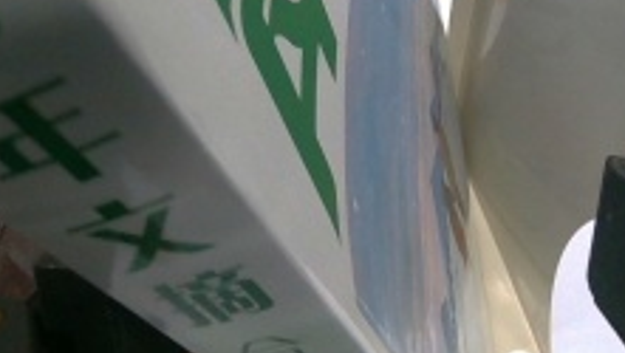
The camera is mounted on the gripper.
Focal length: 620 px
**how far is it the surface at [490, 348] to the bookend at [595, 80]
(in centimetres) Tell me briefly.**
12 centimeters

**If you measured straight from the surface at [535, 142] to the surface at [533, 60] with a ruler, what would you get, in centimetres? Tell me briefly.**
Just about 3 centimeters.

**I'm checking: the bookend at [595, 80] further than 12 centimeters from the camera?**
Yes

